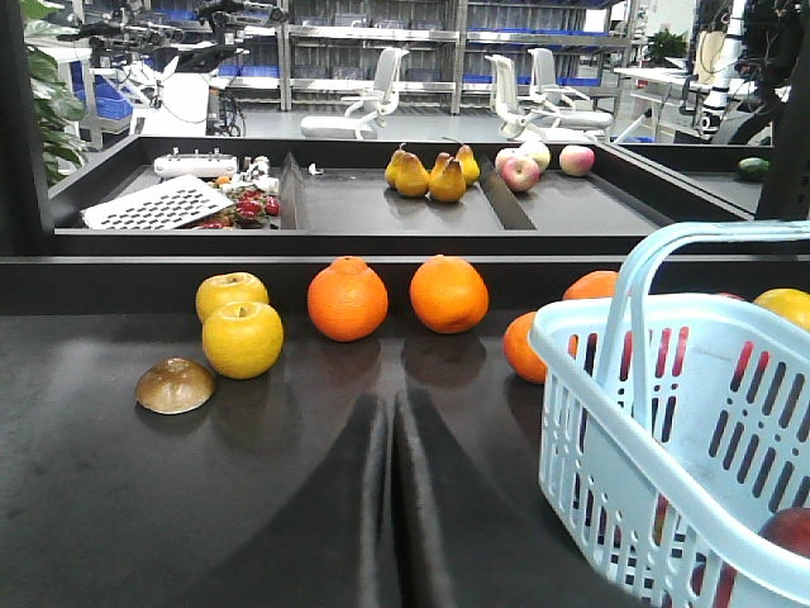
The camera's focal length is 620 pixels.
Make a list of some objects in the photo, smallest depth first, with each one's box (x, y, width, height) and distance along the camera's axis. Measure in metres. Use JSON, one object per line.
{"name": "light blue plastic basket", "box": [529, 222, 281, 386], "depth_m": 0.530}
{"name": "brown mushroom", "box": [135, 357, 80, 57], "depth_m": 0.589}
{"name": "yellow apple", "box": [202, 301, 82, 79], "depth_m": 0.610}
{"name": "orange fruit", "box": [502, 312, 45, 72], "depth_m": 0.637}
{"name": "orange fruit", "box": [308, 256, 81, 86], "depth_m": 0.691}
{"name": "yellow apple", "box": [196, 272, 74, 50], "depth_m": 0.692}
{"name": "orange fruit", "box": [410, 255, 79, 78], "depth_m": 0.706}
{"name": "orange fruit", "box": [562, 270, 57, 30], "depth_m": 0.706}
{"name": "yellow pear", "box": [429, 158, 38, 45], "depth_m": 1.245}
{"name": "yellow pear", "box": [395, 152, 34, 46], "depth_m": 1.278}
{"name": "pink apple", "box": [500, 155, 40, 38], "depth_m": 1.322}
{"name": "yellow pear", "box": [385, 143, 20, 44], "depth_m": 1.334}
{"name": "yellow pear", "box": [456, 144, 24, 41], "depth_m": 1.391}
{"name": "pink apple", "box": [495, 147, 26, 28], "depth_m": 1.429}
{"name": "pink apple", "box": [559, 144, 36, 33], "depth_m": 1.478}

